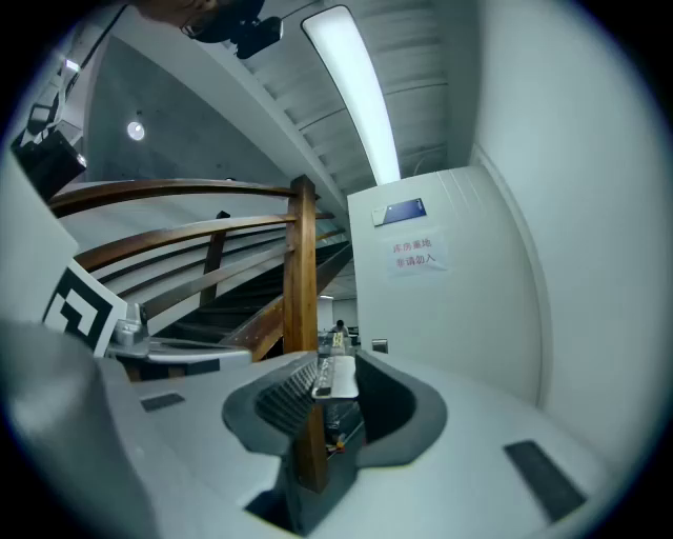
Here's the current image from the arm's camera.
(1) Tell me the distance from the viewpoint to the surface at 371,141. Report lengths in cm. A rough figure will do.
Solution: The depth is 80 centimeters.
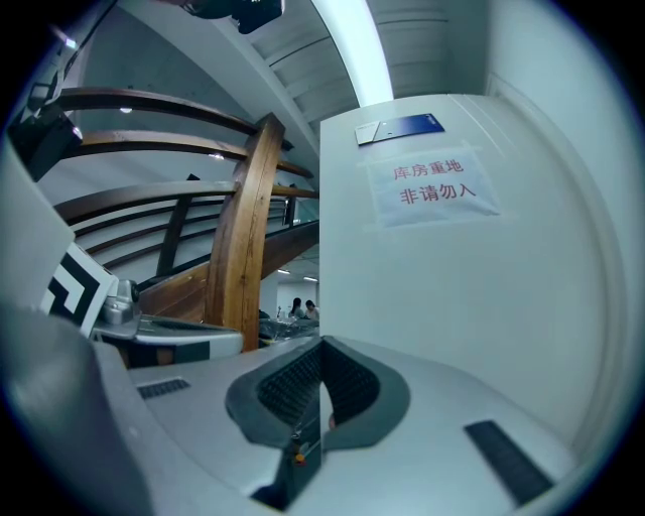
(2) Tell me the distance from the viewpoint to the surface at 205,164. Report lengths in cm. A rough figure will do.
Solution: The depth is 146 centimeters.
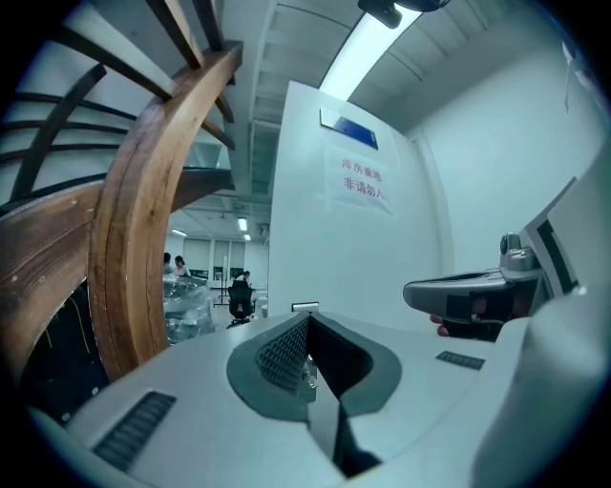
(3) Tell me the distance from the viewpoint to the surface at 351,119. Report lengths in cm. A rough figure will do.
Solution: The depth is 50 centimeters.
